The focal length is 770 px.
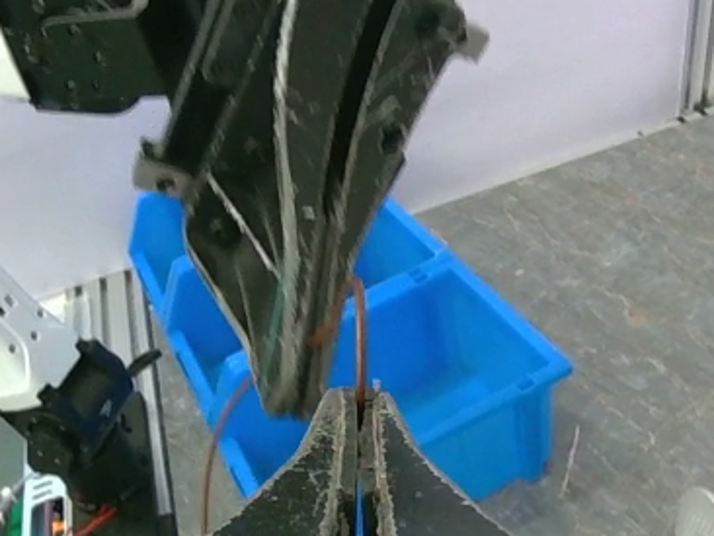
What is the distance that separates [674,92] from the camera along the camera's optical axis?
0.98 m

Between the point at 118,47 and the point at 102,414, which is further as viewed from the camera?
the point at 102,414

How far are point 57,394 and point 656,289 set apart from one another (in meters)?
0.53

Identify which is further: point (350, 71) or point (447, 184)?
point (447, 184)

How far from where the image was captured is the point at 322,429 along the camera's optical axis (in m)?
0.12

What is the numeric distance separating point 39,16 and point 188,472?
43.9cm

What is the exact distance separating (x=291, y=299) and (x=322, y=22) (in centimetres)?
7.3

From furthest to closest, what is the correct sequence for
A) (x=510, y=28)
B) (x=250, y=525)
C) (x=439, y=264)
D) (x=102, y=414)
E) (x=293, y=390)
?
1. (x=510, y=28)
2. (x=439, y=264)
3. (x=102, y=414)
4. (x=293, y=390)
5. (x=250, y=525)

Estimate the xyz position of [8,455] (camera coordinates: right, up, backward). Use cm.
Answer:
(-32.7, -17.6, -70.9)

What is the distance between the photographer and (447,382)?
2.179 feet

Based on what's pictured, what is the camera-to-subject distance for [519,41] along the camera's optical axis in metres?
0.88

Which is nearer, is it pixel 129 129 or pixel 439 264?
pixel 439 264

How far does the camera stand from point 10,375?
0.53 m

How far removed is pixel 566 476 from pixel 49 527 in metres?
0.43

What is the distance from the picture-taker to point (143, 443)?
2.206 feet

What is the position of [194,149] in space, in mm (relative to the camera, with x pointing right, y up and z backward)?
(-51, 37, -245)

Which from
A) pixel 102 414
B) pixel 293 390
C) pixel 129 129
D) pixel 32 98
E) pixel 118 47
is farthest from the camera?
pixel 129 129

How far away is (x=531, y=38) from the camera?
2.881 ft

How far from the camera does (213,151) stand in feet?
0.77

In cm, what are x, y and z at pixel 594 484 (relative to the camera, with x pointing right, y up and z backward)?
(17.9, -16.4, -56.3)

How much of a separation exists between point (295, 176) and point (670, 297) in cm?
58.1

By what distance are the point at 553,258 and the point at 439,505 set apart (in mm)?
708

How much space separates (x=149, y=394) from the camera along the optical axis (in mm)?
733
